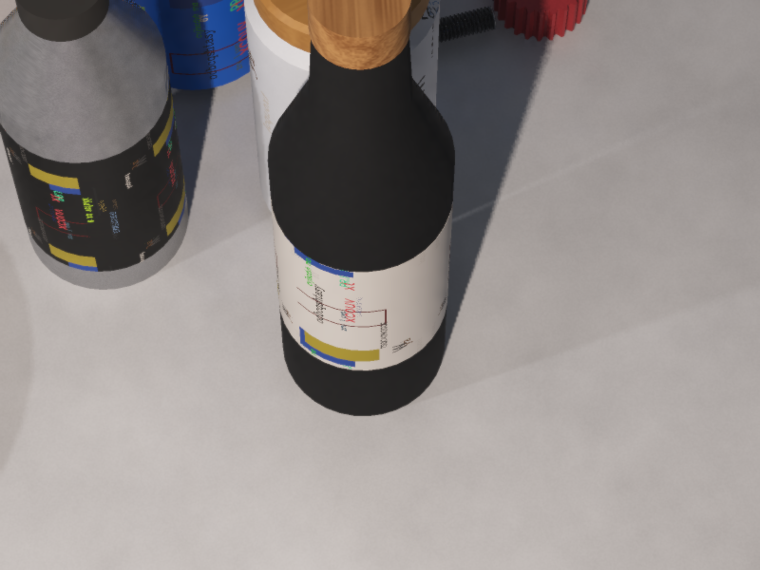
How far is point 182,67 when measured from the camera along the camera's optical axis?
931mm

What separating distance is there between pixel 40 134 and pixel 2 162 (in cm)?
12.7

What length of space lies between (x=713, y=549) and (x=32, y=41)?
0.977ft

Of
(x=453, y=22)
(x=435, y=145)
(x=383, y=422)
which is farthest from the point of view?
(x=453, y=22)

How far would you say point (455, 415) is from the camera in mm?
889

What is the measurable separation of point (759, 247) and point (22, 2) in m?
0.303

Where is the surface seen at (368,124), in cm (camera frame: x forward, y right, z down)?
(73.2, -0.4, -4.8)

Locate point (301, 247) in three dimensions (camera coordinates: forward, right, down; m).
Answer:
(0.787, -0.025, -0.012)

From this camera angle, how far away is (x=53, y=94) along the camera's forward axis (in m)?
0.804

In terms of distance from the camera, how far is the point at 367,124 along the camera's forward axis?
2.402 feet

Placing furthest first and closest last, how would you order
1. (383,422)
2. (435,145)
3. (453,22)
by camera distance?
1. (453,22)
2. (383,422)
3. (435,145)

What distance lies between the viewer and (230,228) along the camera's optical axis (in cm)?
92.4

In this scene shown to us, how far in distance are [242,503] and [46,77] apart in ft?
0.572

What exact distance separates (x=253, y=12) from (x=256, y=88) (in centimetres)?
4.4

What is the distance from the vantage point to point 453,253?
92.0cm

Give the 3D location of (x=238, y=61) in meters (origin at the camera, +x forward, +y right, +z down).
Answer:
(0.937, -0.054, -0.086)

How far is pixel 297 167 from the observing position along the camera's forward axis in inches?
29.87

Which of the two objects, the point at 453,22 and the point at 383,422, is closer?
the point at 383,422

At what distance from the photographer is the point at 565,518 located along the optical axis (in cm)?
87.1

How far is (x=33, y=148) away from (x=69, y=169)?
0.015 metres

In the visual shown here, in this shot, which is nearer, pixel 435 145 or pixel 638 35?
pixel 435 145

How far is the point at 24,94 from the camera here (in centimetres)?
80.8
